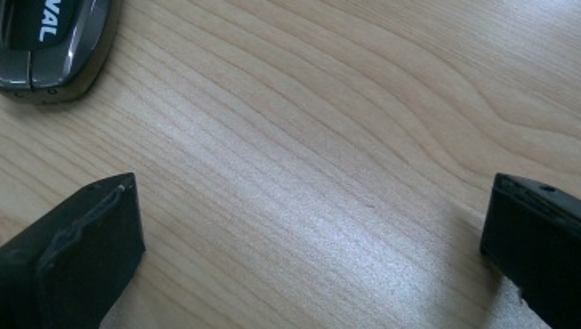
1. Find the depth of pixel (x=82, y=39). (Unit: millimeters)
108 millimeters
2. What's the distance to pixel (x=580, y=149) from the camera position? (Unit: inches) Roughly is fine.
4 inches
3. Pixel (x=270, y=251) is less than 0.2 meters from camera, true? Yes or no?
yes
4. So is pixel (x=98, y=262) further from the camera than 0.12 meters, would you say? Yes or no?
no
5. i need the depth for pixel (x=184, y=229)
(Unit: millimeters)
99 millimeters
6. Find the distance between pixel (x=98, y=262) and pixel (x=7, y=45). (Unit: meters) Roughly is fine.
0.08 meters
